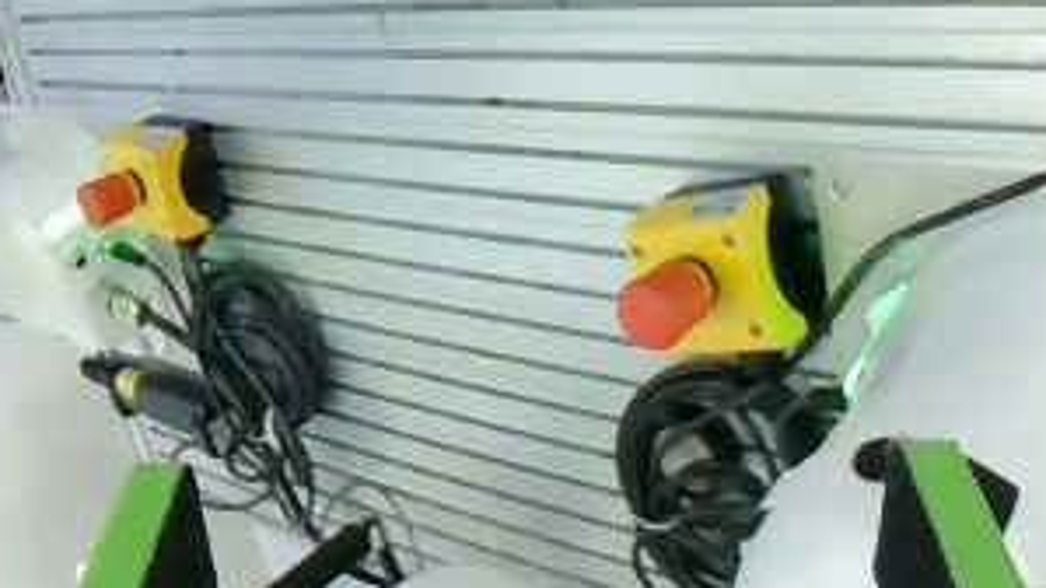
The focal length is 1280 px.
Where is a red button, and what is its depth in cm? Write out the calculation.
Location: (669, 295)
Opposite edges: (626, 335), (705, 267)
Size in pixels = √((705 − 626)² + (335 − 267)²) = 104 px
Physical size ≈ 5.1 cm
Distance = focal length × physical size ÷ size in pixels = 1280 × 5.1 ÷ 104 = 62.8 cm
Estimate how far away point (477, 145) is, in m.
0.78
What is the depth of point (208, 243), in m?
1.01
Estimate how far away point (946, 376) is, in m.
0.47
